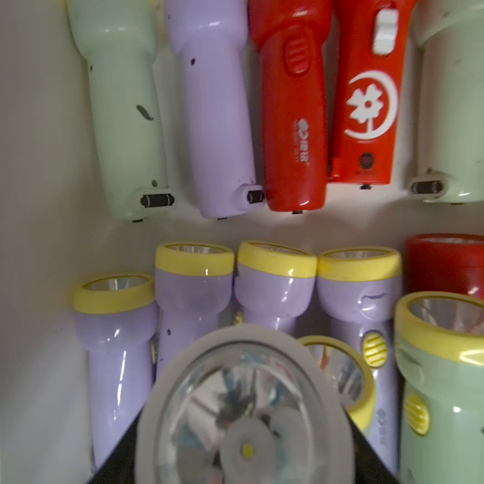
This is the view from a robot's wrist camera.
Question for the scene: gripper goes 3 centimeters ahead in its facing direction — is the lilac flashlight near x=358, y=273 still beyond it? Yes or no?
Yes.
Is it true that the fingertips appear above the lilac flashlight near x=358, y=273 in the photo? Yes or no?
No.
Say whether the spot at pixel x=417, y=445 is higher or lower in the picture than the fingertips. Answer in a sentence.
In the picture, the spot at pixel x=417, y=445 appears lower than the fingertips.
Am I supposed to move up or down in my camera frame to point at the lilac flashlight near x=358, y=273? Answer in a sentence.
Nudge it up.
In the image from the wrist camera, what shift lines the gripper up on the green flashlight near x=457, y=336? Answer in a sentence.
You'd go 8.6 centimeters right and 0.6 centimeters up.
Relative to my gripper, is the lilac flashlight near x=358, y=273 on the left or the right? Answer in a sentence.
Pretty sure it's right.
